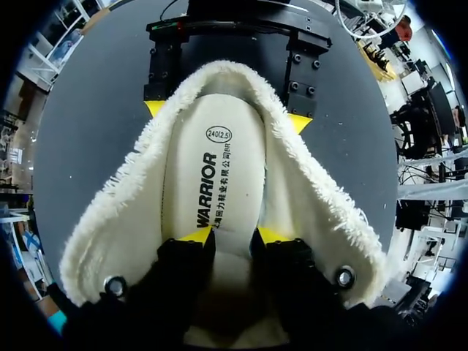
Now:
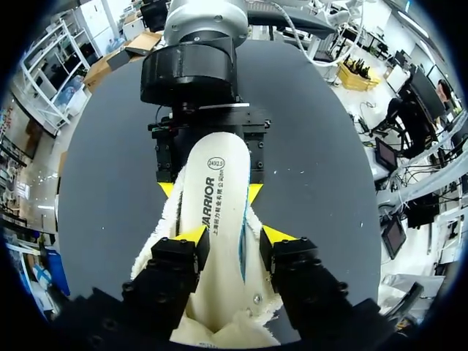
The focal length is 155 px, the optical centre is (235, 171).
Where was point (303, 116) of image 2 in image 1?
[340, 68]
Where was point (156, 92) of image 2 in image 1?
moved
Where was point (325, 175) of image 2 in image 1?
[361, 137]
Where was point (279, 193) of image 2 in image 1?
[315, 143]
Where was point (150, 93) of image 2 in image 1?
moved
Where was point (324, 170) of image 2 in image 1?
[360, 132]
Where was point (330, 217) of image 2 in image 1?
[361, 189]
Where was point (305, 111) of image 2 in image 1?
[341, 64]
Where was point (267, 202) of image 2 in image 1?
hidden
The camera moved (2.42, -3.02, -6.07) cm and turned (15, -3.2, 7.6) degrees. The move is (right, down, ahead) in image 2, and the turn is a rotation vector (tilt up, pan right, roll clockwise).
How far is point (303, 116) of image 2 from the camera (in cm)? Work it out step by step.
Match in image 1: (340, 68)
Lens distortion: too large to triangulate
Depth ≈ 23.1 cm
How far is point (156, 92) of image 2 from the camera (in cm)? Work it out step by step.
Match in image 1: it moved, so can't triangulate
Depth ≈ 7.9 cm
